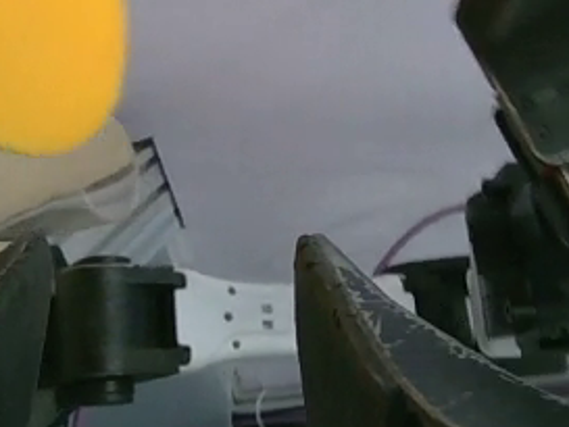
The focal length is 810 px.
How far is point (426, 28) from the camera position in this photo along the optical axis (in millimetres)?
713

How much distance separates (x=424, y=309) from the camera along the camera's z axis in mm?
584

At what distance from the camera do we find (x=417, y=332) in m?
0.10

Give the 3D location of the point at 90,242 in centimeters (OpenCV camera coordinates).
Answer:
(-16.8, 2.5, 69.9)

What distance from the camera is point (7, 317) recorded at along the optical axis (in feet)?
0.36

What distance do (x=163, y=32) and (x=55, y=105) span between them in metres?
0.66

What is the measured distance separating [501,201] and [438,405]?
1.024ft

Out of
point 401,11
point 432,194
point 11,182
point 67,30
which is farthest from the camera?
point 432,194

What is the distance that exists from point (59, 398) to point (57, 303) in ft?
0.20

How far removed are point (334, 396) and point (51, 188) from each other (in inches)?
23.70

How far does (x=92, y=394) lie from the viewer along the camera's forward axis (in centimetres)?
48.5

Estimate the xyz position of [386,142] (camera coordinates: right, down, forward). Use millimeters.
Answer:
(95, -68, 768)

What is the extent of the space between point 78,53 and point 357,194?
66.7 cm

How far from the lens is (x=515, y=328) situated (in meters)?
0.38

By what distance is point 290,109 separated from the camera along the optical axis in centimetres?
77.1

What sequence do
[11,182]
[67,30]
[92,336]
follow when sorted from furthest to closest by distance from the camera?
[11,182]
[92,336]
[67,30]

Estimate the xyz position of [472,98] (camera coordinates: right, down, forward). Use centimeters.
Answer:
(16.7, -10.4, 73.4)

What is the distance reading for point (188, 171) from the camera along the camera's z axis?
0.82m

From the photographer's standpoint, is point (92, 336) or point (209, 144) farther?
point (209, 144)

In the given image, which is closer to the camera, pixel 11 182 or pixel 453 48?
pixel 11 182

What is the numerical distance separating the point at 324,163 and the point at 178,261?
7.10 inches

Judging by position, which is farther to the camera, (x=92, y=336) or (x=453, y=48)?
(x=453, y=48)

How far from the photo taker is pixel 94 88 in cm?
14.2
